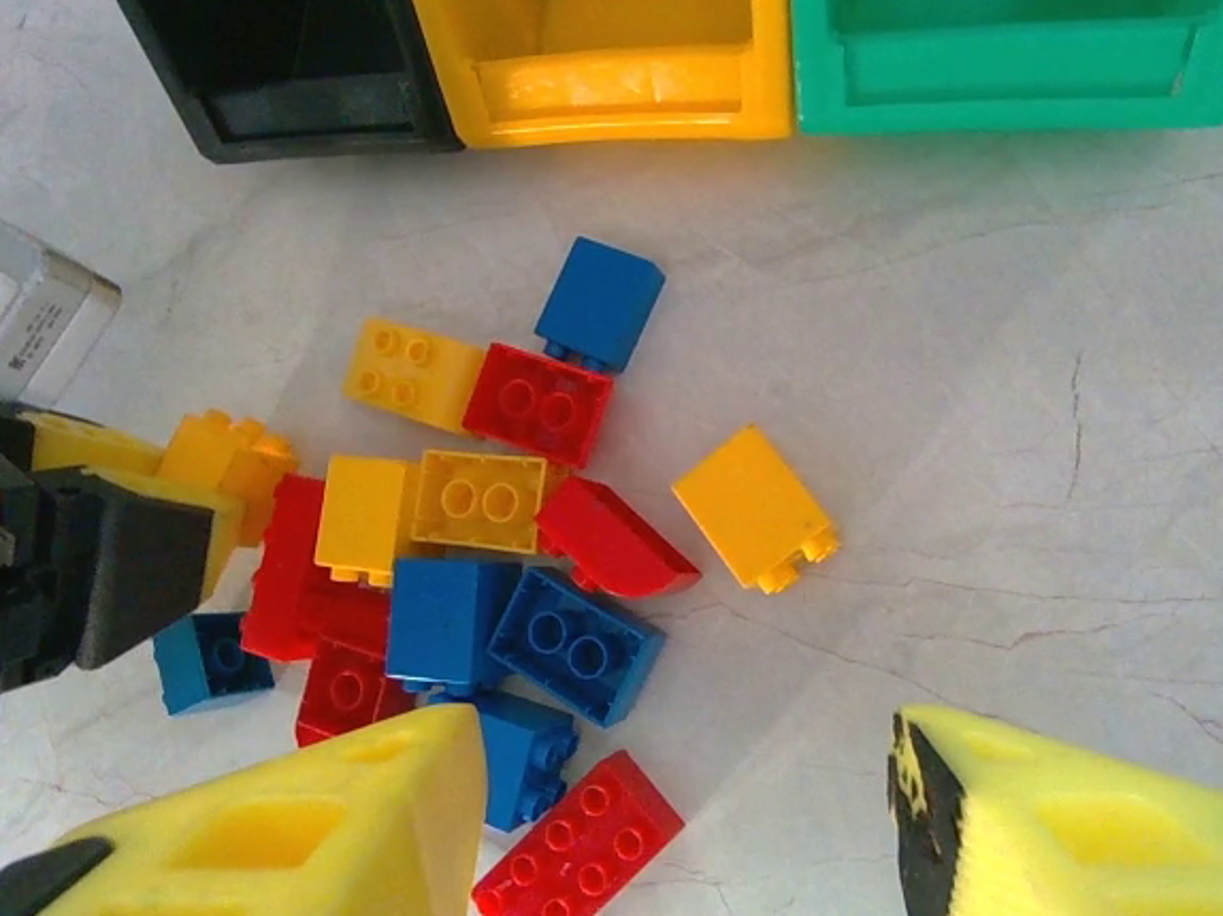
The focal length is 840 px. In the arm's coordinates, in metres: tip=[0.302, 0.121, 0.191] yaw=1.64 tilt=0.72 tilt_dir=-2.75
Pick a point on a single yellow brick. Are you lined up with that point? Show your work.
Single yellow brick: pixel (757, 505)
Spot straight below the gripper: (836, 662)
Error right in the image ≈ -0.018 m
Error up in the image ≈ 0.046 m
Image right, in the arm's axes = (cos(yaw), sin(yaw)) = (cos(1.64), sin(1.64)) = (-0.069, 0.998)
Image up, in the arm's axes = (-sin(yaw), cos(yaw)) = (-0.998, -0.069)
Move = error right * image right + error up * image up = -0.018 * (-0.069, 0.998) + 0.046 * (-0.998, -0.069) = (-0.045, -0.021) m
Goal = tip + move = (0.302, 0.121) + (-0.045, -0.021) = (0.257, 0.100) m
Distance to move = sqrt((-0.045)^2 + (-0.021)^2) = 0.050 m
Lined up (within 0.02 m)? 0.050 >= 0.02, so no
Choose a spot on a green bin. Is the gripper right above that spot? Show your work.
Green bin: pixel (1002, 90)
Spot straight below the gripper: (836, 662)
Error right in the image ≈ 0.059 m
Error up in the image ≈ 0.161 m
Image right, in the arm's axes = (cos(yaw), sin(yaw)) = (cos(1.64), sin(1.64)) = (-0.069, 0.998)
Image up, in the arm's axes = (-sin(yaw), cos(yaw)) = (-0.998, -0.069)
Move = error right * image right + error up * image up = 0.059 * (-0.069, 0.998) + 0.161 * (-0.998, -0.069) = (-0.165, 0.048) m
Goal = tip + move = (0.302, 0.121) + (-0.165, 0.048) = (0.137, 0.169) m
Distance to move = sqrt((-0.165)^2 + 0.048^2) = 0.172 m
Lined up (within 0.02 m)? 0.172 >= 0.02, so no
